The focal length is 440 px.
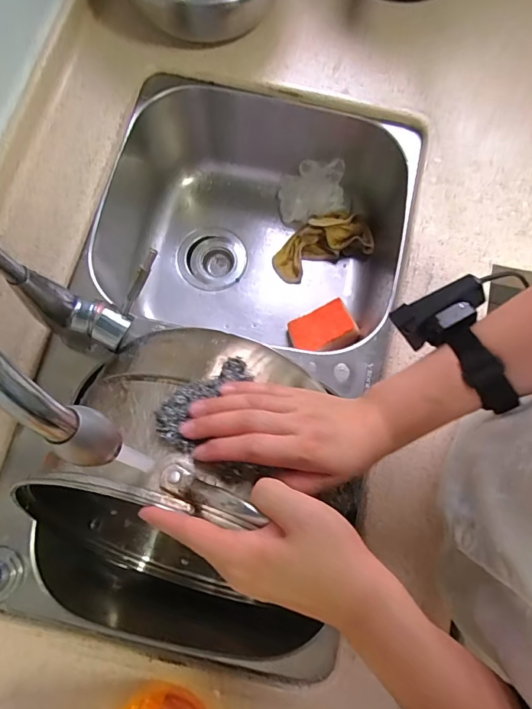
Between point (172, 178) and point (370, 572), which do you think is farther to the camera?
point (172, 178)

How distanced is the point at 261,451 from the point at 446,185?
0.435 m

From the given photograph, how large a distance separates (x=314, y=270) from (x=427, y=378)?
40.4 centimetres

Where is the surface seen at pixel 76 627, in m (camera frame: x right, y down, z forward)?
(-0.185, 0.268, 0.428)

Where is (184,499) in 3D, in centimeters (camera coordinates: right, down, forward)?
(-5.7, 10.2, 30.7)

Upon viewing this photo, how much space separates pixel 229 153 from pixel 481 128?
40.0 cm

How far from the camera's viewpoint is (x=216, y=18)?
546mm

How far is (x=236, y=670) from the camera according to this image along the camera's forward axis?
426 millimetres

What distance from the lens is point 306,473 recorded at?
1.068 feet

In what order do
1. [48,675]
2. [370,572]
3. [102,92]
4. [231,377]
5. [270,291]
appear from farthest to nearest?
[270,291] > [102,92] > [48,675] > [231,377] > [370,572]

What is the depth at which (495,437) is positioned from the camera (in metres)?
0.280

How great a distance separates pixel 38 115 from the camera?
553 millimetres

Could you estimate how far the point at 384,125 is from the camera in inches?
23.25

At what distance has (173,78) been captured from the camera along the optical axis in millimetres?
596

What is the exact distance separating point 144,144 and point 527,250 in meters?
0.548

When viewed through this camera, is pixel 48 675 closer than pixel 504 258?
Yes

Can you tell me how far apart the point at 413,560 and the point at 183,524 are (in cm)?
27.4

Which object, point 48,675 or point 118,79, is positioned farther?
point 118,79

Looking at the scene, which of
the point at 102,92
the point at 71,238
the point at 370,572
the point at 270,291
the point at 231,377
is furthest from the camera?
the point at 270,291

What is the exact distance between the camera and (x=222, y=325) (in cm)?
68.8

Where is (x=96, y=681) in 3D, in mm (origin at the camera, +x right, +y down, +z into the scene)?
(-158, 306, 409)

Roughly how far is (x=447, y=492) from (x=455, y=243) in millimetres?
316

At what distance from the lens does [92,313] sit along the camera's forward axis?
0.441 metres
